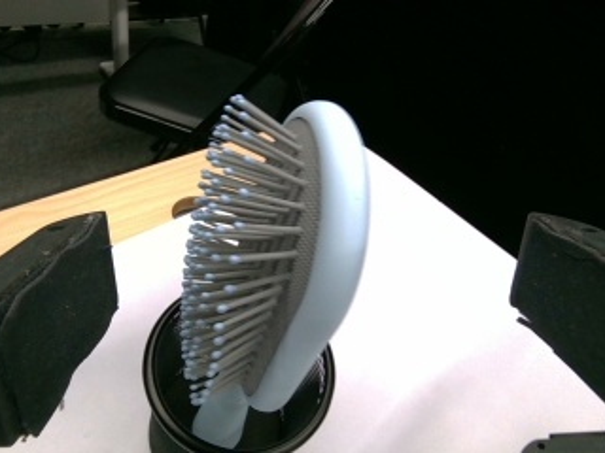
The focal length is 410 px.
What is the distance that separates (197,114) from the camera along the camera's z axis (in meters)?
0.867

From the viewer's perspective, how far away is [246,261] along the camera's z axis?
0.357ft

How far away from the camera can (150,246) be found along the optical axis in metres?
0.342

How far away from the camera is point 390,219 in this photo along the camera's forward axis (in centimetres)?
45.2

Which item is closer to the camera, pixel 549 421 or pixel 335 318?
pixel 335 318

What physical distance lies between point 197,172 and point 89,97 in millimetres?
1321

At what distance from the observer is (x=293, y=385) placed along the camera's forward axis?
12.7 centimetres

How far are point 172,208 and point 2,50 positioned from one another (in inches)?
67.07

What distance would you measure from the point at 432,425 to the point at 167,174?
1.121 feet

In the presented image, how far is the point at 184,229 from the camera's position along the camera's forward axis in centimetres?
36.5

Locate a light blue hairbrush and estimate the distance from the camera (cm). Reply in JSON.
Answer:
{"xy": [293, 274], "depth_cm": 9.9}

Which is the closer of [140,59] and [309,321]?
[309,321]

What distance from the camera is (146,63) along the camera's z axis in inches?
37.53

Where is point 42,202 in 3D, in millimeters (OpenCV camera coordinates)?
(-239, -22, 367)

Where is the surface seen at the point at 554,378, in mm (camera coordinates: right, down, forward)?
(220, 133, 363)

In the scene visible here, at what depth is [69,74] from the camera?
1.564m

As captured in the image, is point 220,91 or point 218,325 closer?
point 218,325

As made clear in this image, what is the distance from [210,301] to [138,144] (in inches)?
56.12
